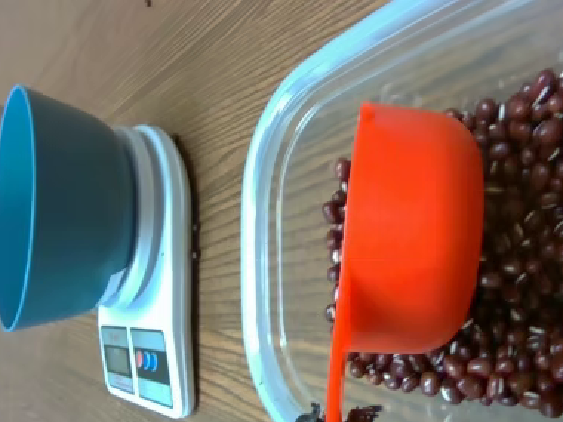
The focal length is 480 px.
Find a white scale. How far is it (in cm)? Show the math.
Position in the image: (145, 326)
Opposite edges: (142, 126), (147, 407)
Apparent size = √((147 - 142)² + (407 - 126)²) = 281 px
True size ≈ 21.4 cm
Distance = focal length · true size / apparent size = 480 · 21.4 / 281 = 36.6 cm
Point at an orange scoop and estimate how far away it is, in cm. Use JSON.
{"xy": [415, 184], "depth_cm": 10.1}
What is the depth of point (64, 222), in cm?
28.0
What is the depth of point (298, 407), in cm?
14.3
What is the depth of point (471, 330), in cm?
14.8
